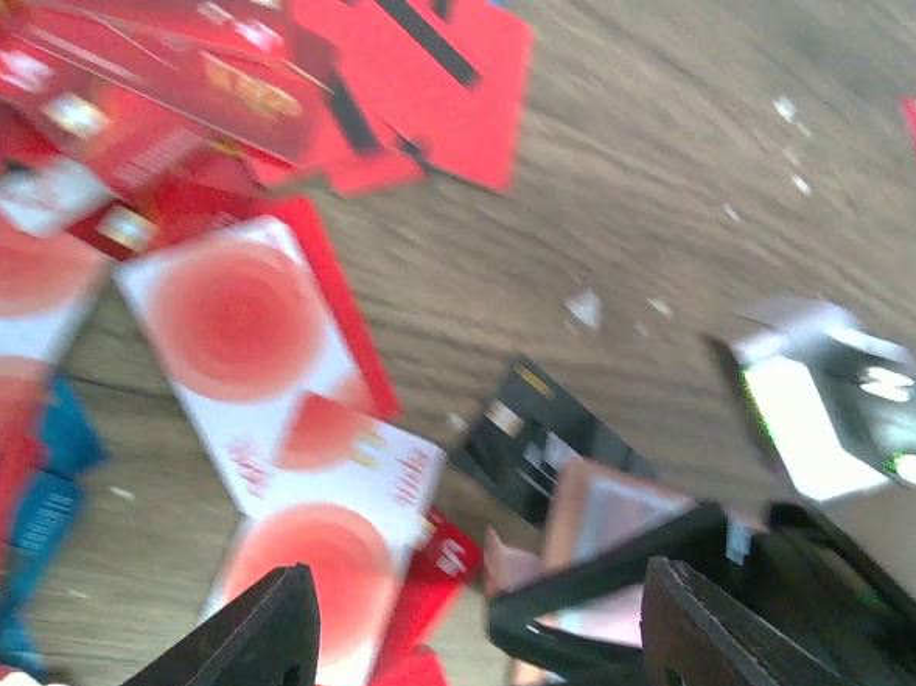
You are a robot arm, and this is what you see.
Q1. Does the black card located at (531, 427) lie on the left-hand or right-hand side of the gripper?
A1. Right for the black card located at (531, 427).

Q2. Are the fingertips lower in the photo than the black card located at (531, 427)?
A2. Yes.

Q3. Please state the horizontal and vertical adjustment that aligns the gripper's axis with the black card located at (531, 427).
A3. You'd move 0.020 m right and 0.048 m down.

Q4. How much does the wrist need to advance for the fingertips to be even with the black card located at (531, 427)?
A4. 0.140 m along the approach axis.

